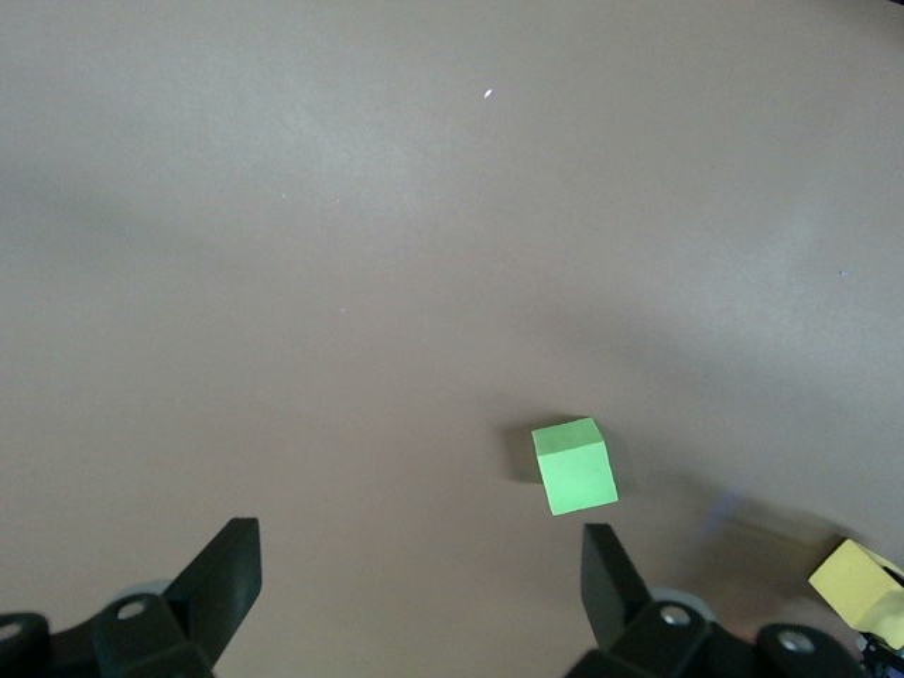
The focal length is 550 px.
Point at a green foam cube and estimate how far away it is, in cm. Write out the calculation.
Location: (574, 466)
Edges: (564, 422), (584, 509)
Size in the image = sqrt((584 - 564)^2 + (509 - 422)^2) = 89 px
Physical size ≈ 8.2 cm
Distance from the camera = focal length * physical size / size in the image = 550 * 8.2 / 89 = 50.7 cm
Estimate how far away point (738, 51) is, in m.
0.47
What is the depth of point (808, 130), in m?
0.47
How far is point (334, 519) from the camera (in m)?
0.57
